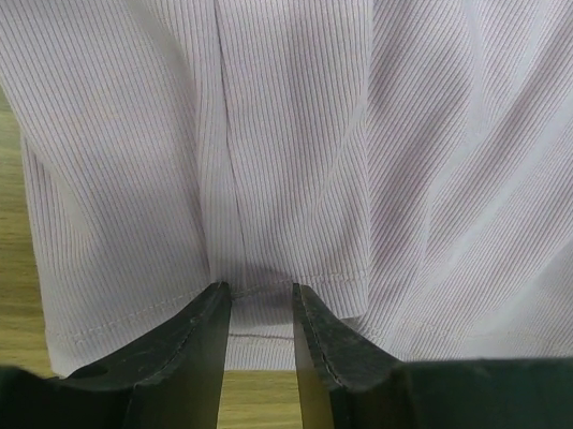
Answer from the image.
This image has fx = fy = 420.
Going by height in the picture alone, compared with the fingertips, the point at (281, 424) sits lower.
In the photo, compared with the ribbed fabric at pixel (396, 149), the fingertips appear lower.
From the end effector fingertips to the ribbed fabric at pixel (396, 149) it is 0.070 m.
